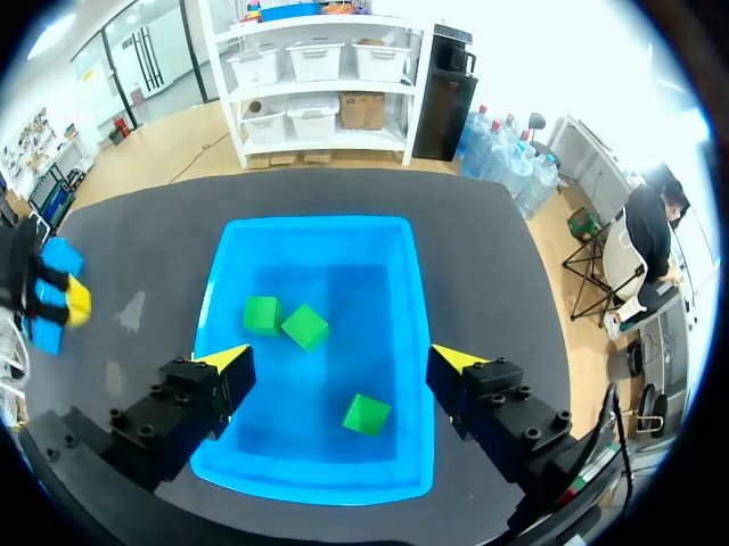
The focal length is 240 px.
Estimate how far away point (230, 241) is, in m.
0.199
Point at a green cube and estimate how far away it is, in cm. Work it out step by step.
Pixel: (304, 324)
Opposite edges: (292, 314), (320, 340)
Span in pixels = √((320 - 292)² + (340 - 314)²) = 38 px
Actual span ≈ 3.3 cm
Depth = focal length · actual span / span in pixels = 240 · 3.3 / 38 = 20.8 cm
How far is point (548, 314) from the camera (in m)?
0.235
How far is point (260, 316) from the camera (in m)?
0.201
